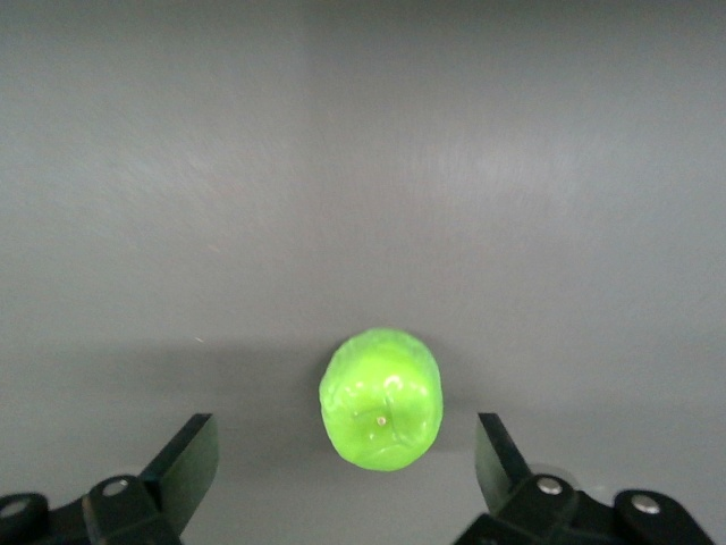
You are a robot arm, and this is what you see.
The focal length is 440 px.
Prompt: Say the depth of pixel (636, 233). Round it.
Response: roughly 29 centimeters

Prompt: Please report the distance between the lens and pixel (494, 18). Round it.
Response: roughly 28 centimeters

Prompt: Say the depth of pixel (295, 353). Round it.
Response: roughly 29 centimeters

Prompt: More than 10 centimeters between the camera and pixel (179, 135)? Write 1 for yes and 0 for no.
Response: 1

